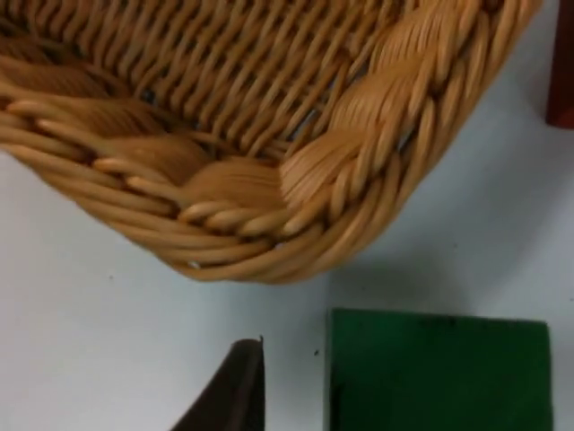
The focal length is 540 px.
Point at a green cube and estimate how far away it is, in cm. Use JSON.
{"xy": [439, 372], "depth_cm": 12.1}
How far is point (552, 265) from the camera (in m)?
0.174
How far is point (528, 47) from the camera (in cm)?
18.5
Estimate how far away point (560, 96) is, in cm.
17.3
